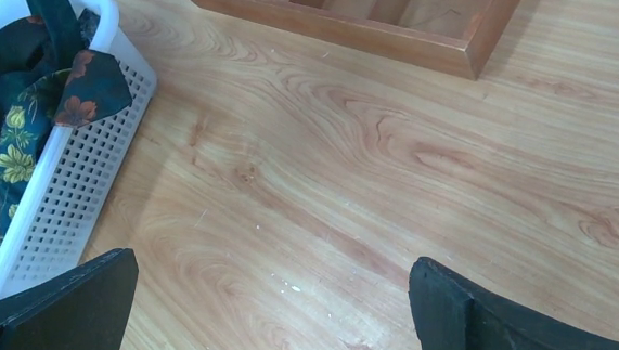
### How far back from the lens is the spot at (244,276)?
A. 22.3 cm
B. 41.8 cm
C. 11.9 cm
B.

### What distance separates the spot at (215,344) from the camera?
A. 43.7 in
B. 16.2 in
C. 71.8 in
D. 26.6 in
B.

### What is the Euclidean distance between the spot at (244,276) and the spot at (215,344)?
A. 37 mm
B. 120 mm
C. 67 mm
C.

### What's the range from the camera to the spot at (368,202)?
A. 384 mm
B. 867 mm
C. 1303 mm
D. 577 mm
A.

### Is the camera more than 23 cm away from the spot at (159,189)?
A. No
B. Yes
B.

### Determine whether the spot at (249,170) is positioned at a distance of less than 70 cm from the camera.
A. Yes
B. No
A.

